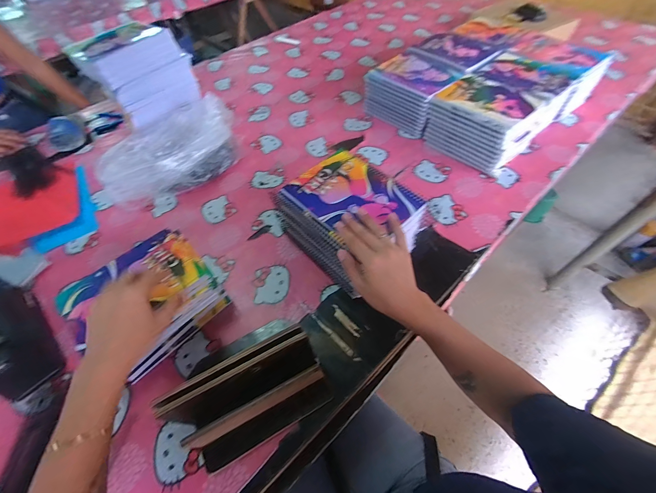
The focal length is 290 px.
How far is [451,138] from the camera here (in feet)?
2.332

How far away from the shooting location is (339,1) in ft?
6.775

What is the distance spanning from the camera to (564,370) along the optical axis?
1289mm

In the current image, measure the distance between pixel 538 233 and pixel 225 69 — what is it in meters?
1.811

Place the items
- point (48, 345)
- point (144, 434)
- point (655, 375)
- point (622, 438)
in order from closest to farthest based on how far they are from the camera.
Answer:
point (622, 438) → point (144, 434) → point (48, 345) → point (655, 375)

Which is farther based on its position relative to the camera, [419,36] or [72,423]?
[419,36]

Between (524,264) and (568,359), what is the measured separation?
1.612ft

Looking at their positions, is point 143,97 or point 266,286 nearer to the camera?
point 266,286

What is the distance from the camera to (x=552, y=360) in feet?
4.315

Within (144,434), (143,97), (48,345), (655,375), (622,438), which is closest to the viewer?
(622,438)

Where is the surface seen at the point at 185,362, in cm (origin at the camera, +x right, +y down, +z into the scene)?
(-23.9, 19.5, 48.5)

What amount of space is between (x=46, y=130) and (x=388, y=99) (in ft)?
3.448

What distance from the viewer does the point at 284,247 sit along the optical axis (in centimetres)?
60.6

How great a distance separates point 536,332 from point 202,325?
1541 millimetres

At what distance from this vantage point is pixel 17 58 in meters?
1.010

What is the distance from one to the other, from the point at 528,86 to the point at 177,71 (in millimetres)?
903

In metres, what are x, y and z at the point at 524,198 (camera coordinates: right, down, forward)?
(0.448, -0.109, 0.659)

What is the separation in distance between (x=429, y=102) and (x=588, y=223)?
170.4 cm

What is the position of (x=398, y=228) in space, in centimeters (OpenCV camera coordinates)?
(10.3, -2.6, 42.1)

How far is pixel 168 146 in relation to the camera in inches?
25.12

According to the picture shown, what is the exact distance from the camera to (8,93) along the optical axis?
3.254 feet

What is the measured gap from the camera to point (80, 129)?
89.6 centimetres

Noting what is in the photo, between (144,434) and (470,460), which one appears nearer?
(144,434)
